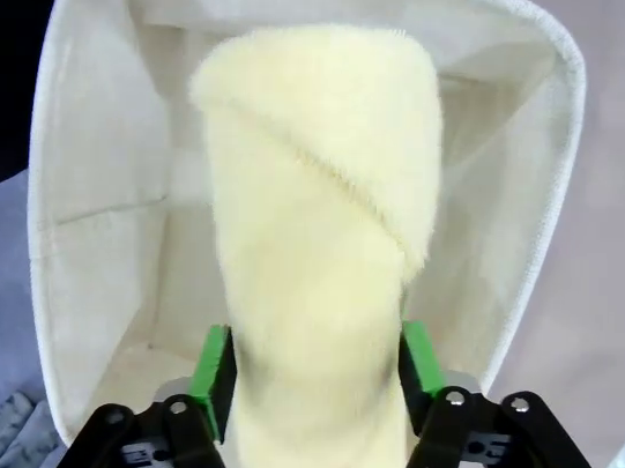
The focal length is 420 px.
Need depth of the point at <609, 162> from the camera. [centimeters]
25.6
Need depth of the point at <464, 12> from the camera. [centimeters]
13.4
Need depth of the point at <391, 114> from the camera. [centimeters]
11.6
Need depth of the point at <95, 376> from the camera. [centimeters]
22.7
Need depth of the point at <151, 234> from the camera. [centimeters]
27.0
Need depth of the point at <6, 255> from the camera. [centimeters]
110.7
